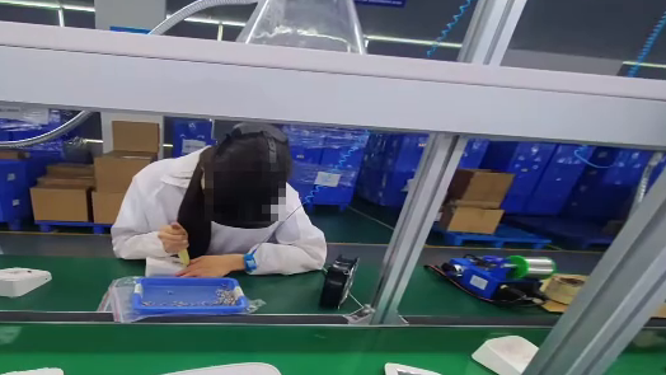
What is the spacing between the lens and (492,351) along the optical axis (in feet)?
2.259

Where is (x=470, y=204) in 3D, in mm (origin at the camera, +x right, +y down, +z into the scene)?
(1409, 280, 4942)

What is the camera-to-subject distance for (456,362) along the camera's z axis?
2.489 ft

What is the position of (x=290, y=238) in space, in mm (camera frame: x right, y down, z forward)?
(-103, 163, 1039)

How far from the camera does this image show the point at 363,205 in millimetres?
6070

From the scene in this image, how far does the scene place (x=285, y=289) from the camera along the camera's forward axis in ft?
3.361

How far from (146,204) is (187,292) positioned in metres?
0.350

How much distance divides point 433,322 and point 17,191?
11.097 ft

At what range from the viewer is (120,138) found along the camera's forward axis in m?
3.914

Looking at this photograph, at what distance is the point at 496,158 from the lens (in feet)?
19.910

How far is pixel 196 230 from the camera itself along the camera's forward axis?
3.089 ft

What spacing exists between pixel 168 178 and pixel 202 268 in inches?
11.52

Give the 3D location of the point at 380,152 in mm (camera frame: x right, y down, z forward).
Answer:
(544, -543, 5809)

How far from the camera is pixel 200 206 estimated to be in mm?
912

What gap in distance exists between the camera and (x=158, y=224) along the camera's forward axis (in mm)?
973
